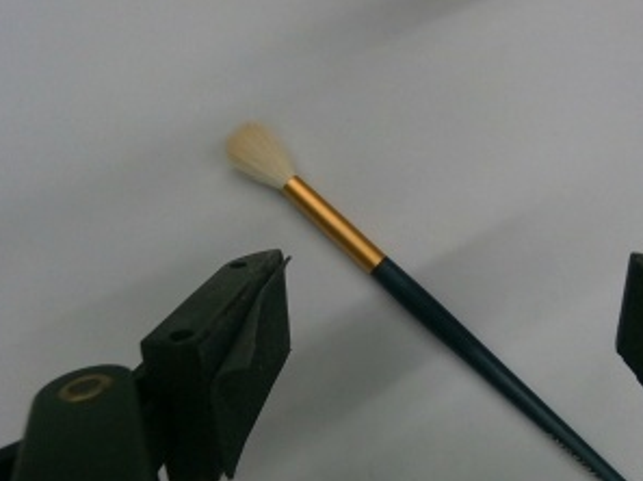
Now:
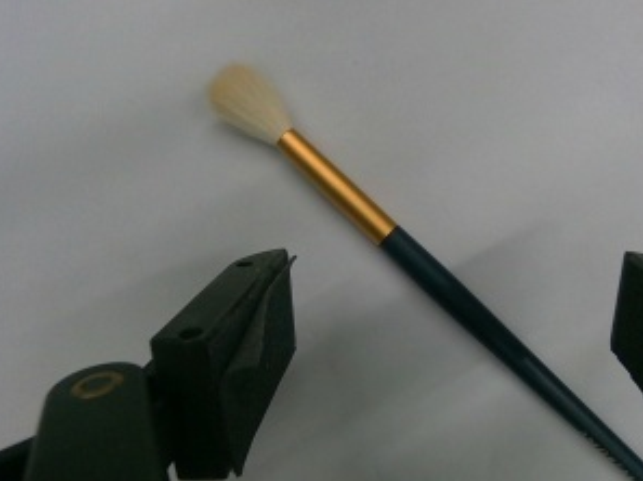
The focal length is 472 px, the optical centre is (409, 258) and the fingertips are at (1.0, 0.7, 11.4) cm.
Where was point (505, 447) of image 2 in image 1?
[481, 447]
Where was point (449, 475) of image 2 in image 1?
[431, 474]
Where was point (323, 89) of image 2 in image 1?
[322, 142]
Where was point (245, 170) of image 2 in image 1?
[254, 210]
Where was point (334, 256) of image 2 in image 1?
[331, 283]
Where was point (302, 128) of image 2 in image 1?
[303, 175]
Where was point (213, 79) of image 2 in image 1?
[229, 135]
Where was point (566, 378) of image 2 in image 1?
[529, 381]
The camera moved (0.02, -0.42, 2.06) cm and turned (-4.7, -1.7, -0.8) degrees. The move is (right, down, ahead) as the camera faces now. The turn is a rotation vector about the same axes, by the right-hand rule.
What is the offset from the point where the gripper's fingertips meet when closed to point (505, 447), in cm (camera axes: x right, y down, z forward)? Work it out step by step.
In image 1: (481, 447)
Lens distortion: small
With the camera's turn undone = (481, 447) rotated by (4.7, 1.7, 0.8) degrees = (491, 405)
Disparity in y = 405 - 447 = -42 px
Pixels from centre = 405 - 258 = 147 px
Depth = (focal length · move down - pixels from centre · move ahead) / disparity = (472 · (-0.42) - 147 · 2.06) / (-42) = (-198.24 - 302.82) / (-42) = -501.06 / (-42) = 11.9 cm
Right of the camera = (x - centre x) · depth / focal length = (505 - 409) · 11.9 / 472 = 2.4 cm
Down from the camera = (y - centre y) · depth / focal length = (447 - 258) · 11.9 / 472 = 4.8 cm
From the fingertips = (right, down, depth) - fingertips = (2.4, 4.8, 11.9) - (1.0, 0.7, 11.4) = (1.4, 4.1, 0.5) cm
Between the fingers? no
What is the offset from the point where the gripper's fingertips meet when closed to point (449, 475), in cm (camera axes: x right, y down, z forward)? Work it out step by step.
In image 1: (431, 474)
Lens distortion: small
With the camera's turn undone = (431, 474) rotated by (4.7, 1.7, 0.8) degrees = (441, 429)
Disparity in y = 429 - 475 = -46 px
Pixels from centre = 429 - 258 = 171 px
Depth = (focal length · move down - pixels from centre · move ahead) / disparity = (472 · (-0.42) - 171 · 2.06) / (-46) = (-198.24 - 352.26) / (-46) = -550.5 / (-46) = 12.0 cm
Right of the camera = (x - centre x) · depth / focal length = (449 - 409) · 12.0 / 472 = 1.0 cm
Down from the camera = (y - centre y) · depth / focal length = (475 - 258) · 12.0 / 472 = 5.5 cm
From the fingertips = (right, down, depth) - fingertips = (1.0, 5.5, 12.0) - (1.0, 0.7, 11.4) = (0.0, 4.8, 0.6) cm
Between the fingers? no
